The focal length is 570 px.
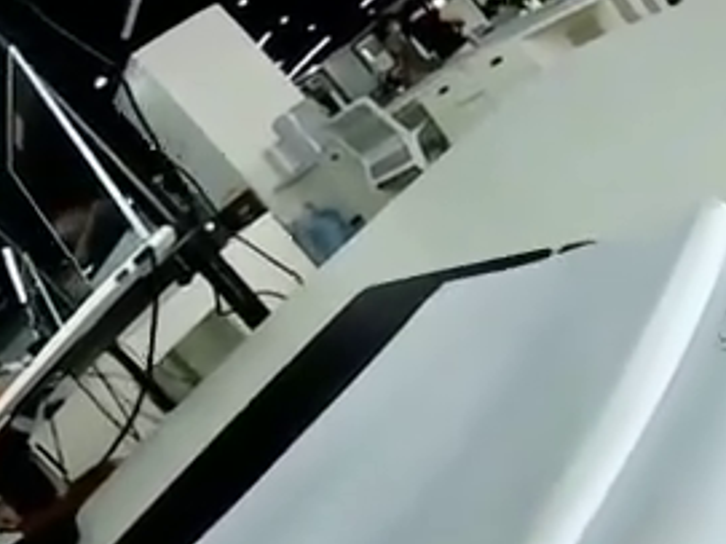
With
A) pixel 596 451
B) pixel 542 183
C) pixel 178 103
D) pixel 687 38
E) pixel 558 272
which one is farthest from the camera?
pixel 178 103

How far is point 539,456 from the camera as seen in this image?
0.459 feet

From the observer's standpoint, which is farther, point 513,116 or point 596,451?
point 513,116

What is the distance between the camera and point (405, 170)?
329.3cm

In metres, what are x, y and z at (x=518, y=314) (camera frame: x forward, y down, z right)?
(0.230, 0.015, 0.065)

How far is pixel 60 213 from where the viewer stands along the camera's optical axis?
63.9 cm

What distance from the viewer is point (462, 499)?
147 mm

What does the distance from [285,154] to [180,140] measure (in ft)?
3.342

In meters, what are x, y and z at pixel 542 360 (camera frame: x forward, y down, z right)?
(0.185, 0.027, 0.061)

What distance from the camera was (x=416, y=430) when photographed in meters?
0.202

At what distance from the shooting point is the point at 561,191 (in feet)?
1.112

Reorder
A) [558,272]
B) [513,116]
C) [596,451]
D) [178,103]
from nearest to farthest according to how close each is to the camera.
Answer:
[596,451] → [558,272] → [513,116] → [178,103]

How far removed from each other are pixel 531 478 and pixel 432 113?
9.758 feet

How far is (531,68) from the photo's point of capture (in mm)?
2346

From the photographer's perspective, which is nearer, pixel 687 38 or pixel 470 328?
pixel 470 328

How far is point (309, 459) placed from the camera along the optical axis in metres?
0.239

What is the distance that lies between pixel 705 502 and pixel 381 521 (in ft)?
0.340

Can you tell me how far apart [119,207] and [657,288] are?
44.4 cm

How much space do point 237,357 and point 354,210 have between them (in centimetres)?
344.6

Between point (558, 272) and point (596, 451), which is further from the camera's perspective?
point (558, 272)

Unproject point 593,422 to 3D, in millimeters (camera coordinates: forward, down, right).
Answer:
(136, 35, 61)

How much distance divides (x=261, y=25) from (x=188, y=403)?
5470mm

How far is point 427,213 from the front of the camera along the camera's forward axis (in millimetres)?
515
